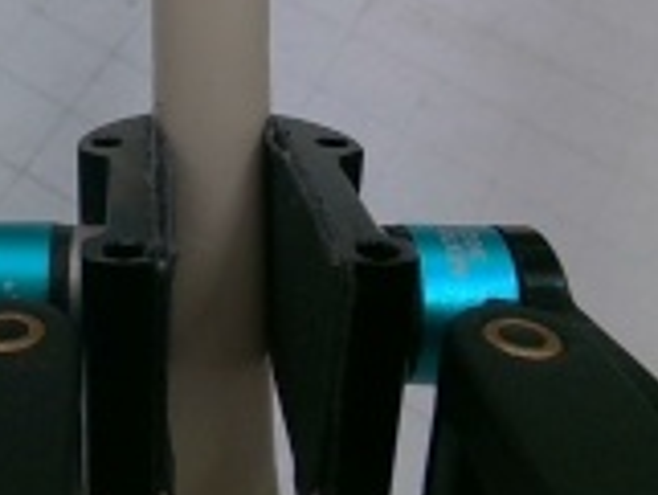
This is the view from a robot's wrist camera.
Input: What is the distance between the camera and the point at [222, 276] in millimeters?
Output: about 103 mm
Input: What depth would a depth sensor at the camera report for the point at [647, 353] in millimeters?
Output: about 217 mm
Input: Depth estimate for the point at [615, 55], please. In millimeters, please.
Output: about 247 mm
